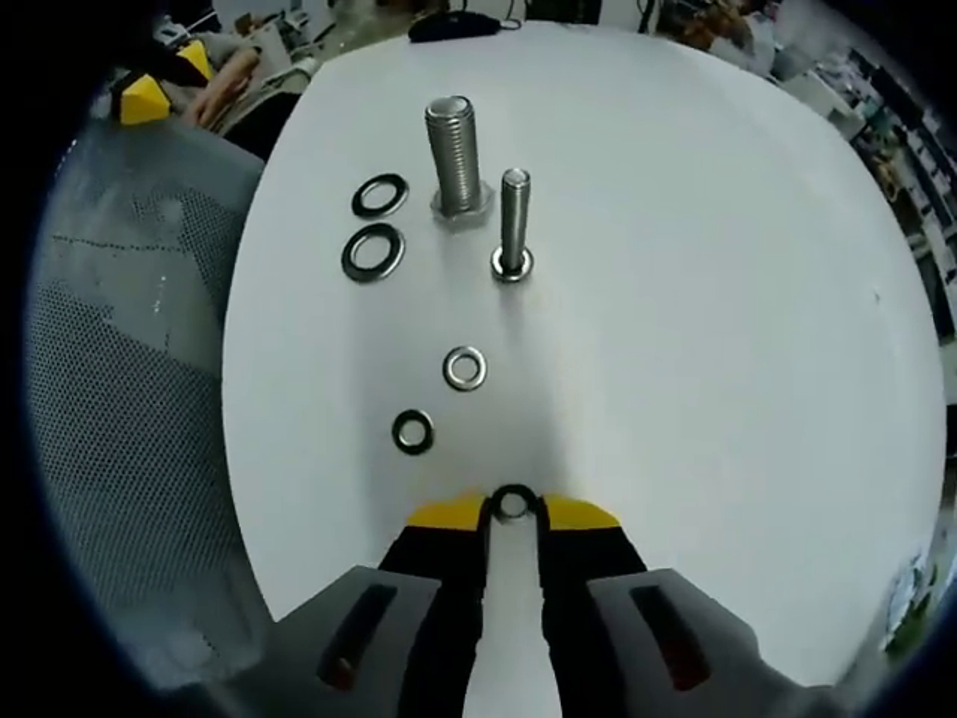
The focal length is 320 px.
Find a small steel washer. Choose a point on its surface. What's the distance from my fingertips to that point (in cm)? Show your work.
Where the fingertips would meet: at (524, 490), depth ≈ 12.8 cm
Small steel washer: at (464, 352), depth ≈ 14.3 cm
Forward = object depth − fingertip depth = 14.3 − 12.8 = 1.5 cm
Right of the fingertips ≈ -2.7 cm
Down from the fingertips ≈ -5.9 cm
Distance = √(forward² + right² + down²) = √(1.5² + (-2.7)² + (-5.9)²) = 6.7 cm
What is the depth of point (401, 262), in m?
0.154
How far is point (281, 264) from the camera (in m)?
0.156
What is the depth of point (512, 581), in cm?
12.0
